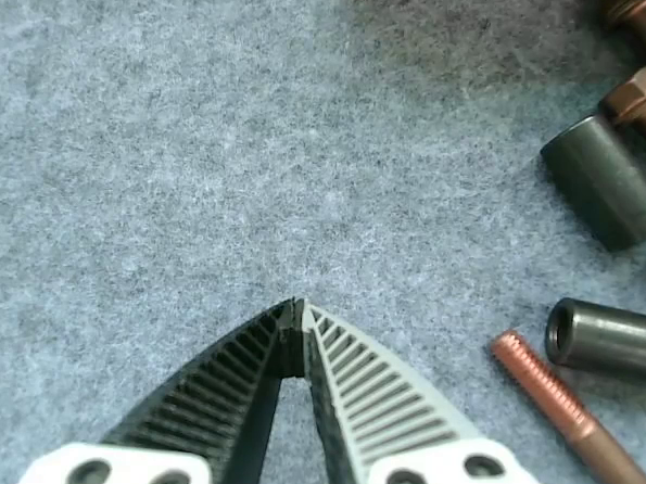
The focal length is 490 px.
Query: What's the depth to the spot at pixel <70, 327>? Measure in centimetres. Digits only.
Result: 13.7
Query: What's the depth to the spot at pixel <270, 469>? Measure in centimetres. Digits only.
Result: 12.9
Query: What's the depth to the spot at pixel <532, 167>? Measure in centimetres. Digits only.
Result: 13.4
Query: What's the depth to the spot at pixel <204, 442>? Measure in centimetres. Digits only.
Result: 8.1
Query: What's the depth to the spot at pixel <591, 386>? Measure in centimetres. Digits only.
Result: 12.8
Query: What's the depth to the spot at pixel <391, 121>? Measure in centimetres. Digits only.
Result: 13.7
